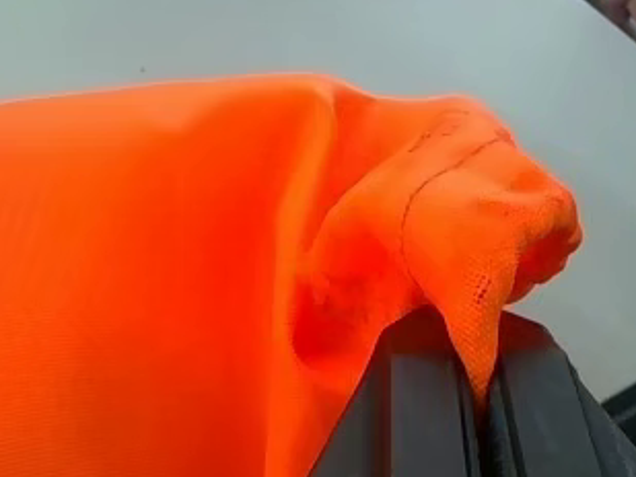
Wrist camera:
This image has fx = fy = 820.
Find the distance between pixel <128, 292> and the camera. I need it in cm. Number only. 10.5
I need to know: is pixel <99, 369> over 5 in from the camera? Nope
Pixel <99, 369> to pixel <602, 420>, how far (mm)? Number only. 61
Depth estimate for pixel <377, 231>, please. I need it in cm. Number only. 9.2
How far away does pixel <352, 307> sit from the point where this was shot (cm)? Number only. 9.9
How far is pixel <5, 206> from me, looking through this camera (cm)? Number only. 10.8
